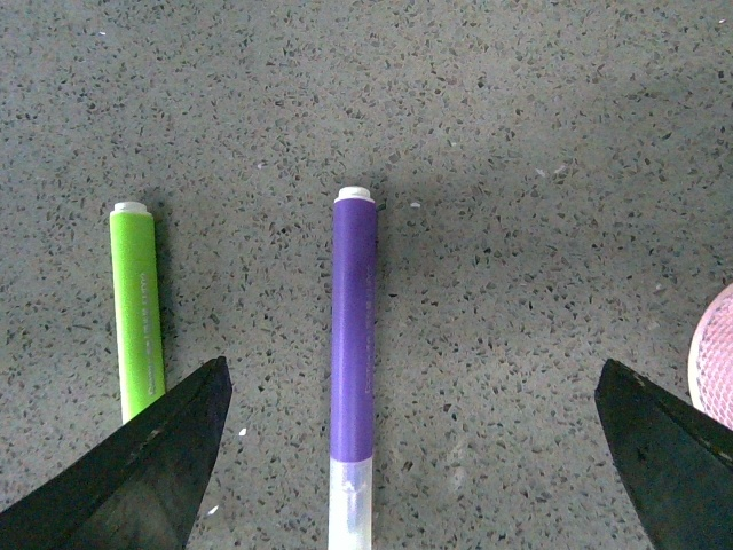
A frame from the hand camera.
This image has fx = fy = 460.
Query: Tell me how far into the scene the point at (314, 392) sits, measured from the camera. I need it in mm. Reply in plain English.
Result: Looking through the camera, the point at (314, 392) is about 171 mm away.
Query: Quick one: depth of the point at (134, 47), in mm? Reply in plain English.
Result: The picture puts the point at (134, 47) at a depth of 195 mm.
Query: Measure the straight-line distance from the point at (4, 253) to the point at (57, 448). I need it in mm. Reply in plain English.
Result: Taking depth into account, the point at (4, 253) and the point at (57, 448) are 84 mm apart.
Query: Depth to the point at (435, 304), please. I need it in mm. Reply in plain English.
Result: The range from the camera to the point at (435, 304) is 169 mm.
